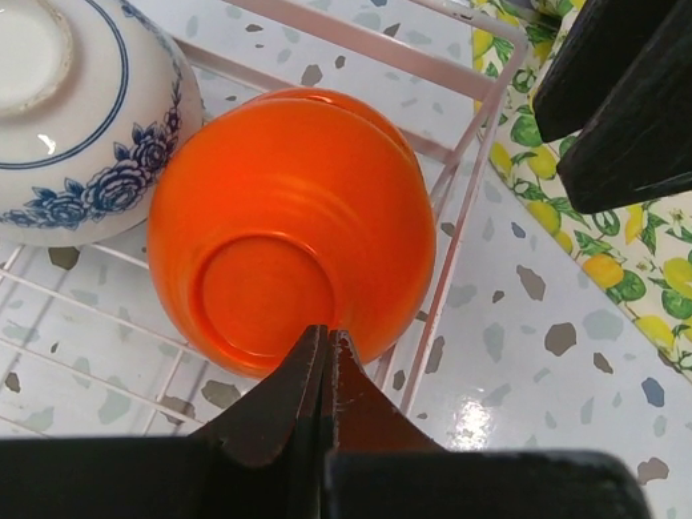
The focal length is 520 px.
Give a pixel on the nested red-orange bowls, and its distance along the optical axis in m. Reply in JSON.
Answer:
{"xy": [289, 230], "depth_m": 0.152}

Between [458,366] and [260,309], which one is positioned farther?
[458,366]

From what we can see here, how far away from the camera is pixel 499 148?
0.306 meters

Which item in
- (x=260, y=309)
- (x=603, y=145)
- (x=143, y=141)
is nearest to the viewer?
(x=603, y=145)

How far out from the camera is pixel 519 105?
32.1 centimetres

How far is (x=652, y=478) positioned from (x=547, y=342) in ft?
0.281

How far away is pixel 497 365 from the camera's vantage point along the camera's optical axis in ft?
0.906

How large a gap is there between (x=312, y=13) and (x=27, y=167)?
0.120 metres

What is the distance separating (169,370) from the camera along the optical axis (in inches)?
10.17

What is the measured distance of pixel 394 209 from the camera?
172 millimetres

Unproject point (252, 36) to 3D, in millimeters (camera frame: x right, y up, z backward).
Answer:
(-60, 142, -328)

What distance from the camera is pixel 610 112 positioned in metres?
0.092

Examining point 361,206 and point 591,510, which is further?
point 361,206

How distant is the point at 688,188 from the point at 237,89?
26.9 cm

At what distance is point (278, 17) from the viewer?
0.693ft

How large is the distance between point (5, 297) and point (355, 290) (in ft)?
0.667

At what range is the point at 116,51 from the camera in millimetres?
195

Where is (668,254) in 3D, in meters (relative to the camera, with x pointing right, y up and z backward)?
(0.192, 0.003, -0.302)
